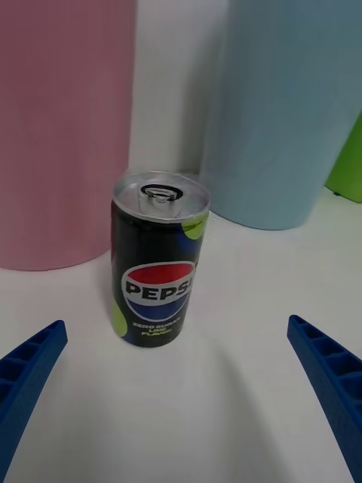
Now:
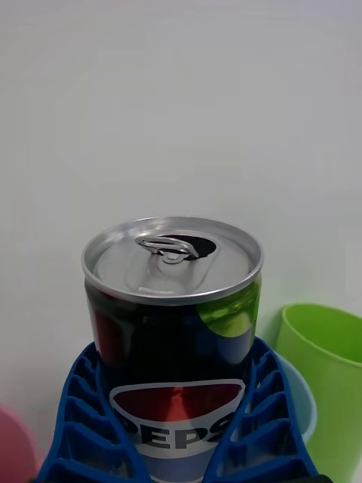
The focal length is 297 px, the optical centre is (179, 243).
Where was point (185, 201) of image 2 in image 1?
out of view
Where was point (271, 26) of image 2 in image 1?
out of view
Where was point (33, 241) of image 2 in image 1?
out of view
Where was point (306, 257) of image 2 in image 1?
out of view
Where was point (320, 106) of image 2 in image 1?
out of view
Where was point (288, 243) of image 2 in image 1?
out of view
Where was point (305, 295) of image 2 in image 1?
out of view
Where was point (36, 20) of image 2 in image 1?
out of view
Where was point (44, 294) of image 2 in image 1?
out of view
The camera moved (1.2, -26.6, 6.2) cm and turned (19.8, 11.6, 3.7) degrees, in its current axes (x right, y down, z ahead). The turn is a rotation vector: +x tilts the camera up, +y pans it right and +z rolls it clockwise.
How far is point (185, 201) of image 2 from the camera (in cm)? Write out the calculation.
Same point in image 1: out of view, so can't triangulate
Depth ≈ 31.5 cm
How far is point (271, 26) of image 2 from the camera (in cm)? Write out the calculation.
Same point in image 1: out of view, so can't triangulate
Depth ≈ 32.0 cm
